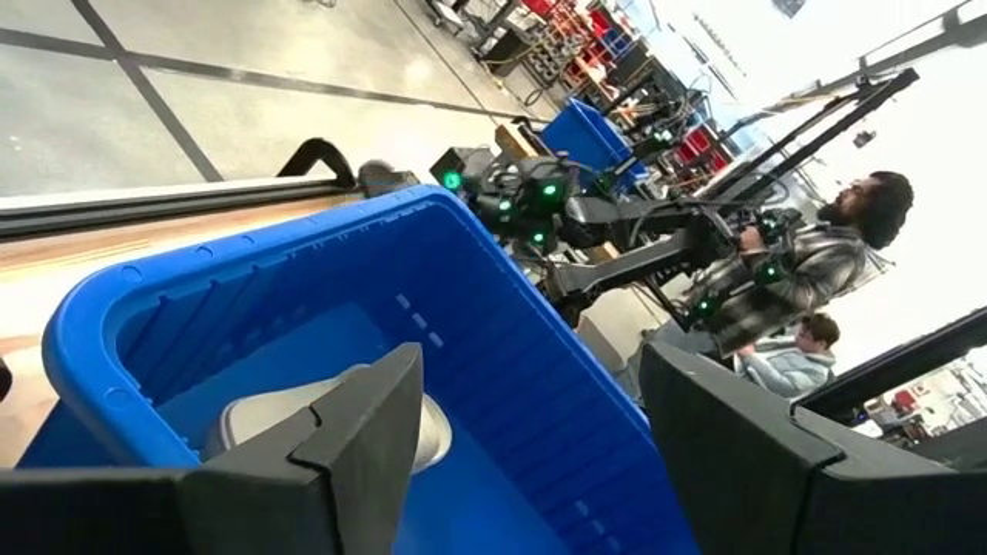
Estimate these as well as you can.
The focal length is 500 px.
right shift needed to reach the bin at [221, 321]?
no
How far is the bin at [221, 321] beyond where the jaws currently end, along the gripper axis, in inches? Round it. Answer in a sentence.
Counting only the direction the gripper points, the bin at [221, 321] is ahead of the jaw tips by 9 inches.
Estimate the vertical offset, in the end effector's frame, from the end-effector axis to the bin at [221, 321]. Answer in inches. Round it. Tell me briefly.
It's 4 inches down in the gripper's frame.
